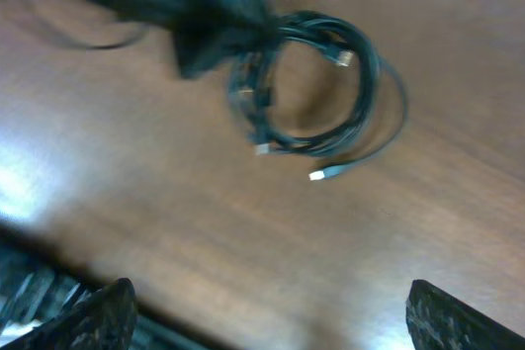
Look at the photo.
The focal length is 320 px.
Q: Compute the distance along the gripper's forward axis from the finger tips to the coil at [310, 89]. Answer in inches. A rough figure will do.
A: 13 inches ahead.
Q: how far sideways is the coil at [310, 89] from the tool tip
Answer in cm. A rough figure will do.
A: Just about 4 centimetres to the right.
